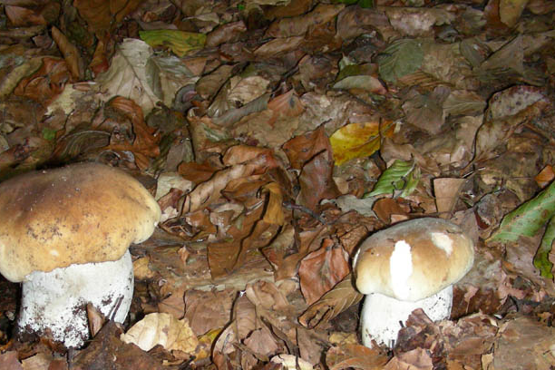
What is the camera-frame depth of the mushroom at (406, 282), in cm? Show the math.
Edge pixels: (391, 225), (391, 347)
Actual size parallel to the image plane ~ 8.0 cm
Size in the image = 347 - 225 = 122 px
Focal length ~ 800 px
Depth = focal length * actual size / size in the image = 800 * 8.0 / 122 = 52.5 cm
